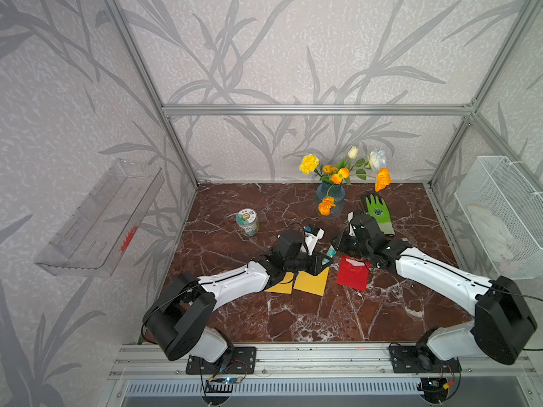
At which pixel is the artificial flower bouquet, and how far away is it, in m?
(376, 166), 0.832 m
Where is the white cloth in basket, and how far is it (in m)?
(492, 232), 0.783 m
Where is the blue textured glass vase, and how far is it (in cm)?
(336, 191), 101.4 cm
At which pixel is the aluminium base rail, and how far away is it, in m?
(126, 360), 0.762 m
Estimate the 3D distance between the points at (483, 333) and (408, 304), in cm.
43.2
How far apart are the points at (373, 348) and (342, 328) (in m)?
0.108
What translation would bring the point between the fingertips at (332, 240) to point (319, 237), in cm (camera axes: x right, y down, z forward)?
-4.8, -2.1, -7.6
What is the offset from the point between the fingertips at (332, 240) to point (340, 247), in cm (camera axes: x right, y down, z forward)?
1.2, 0.4, -10.8
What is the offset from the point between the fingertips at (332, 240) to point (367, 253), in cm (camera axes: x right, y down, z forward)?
7.3, 0.9, -17.7
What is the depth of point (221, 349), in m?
0.627
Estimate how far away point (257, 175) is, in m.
1.245
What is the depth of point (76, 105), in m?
0.628
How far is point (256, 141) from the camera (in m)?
1.094
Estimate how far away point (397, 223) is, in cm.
107.5
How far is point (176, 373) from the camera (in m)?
0.731
